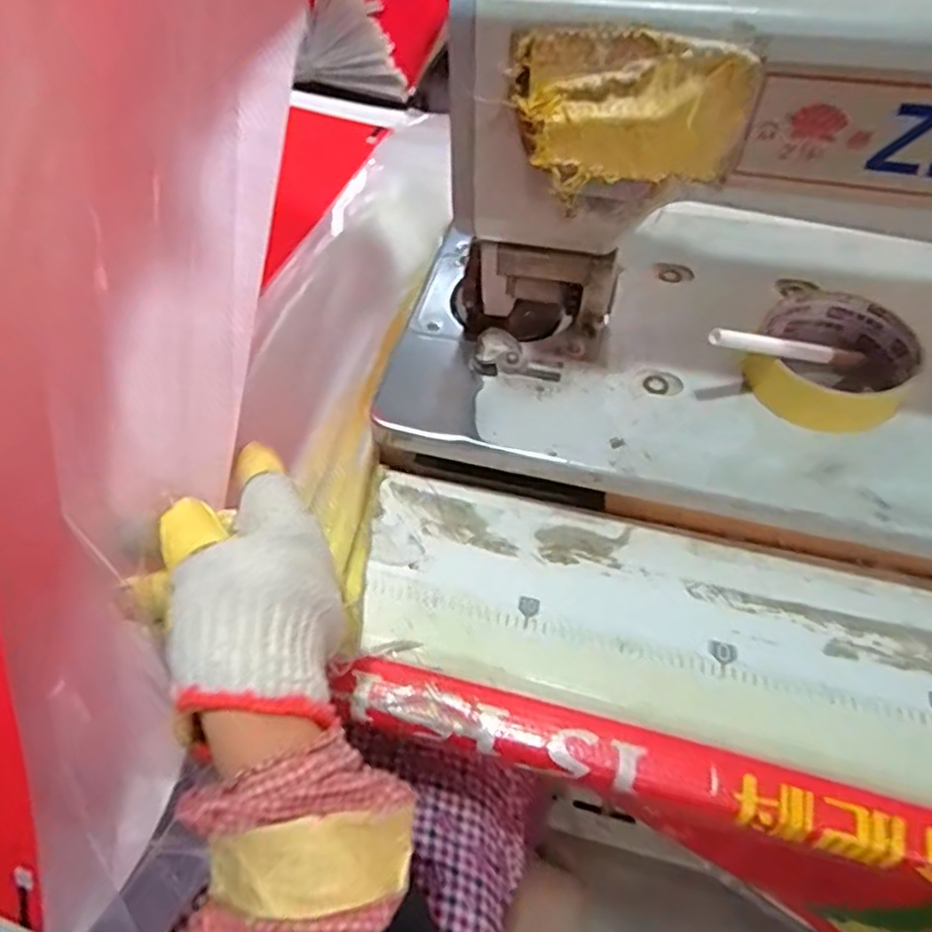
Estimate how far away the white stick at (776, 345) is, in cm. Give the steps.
Endpoints: (707, 336), (861, 362)
Actual size ≈ 8.3 cm
Size in pixels = √((861 − 707)² + (362 − 336)²) = 156 px
Focal length ≈ 690 px
Distance from the camera = focal length × actual size / size in pixels = 690 × 8.3 / 156 = 36.7 cm
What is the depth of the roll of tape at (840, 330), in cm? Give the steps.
Endpoints: (742, 361), (923, 361)
Actual size ≈ 10.0 cm
Size in pixels = 923 − 742 = 181 px
Distance from the camera = focal length × actual size / size in pixels = 690 × 10.0 / 181 = 38.1 cm
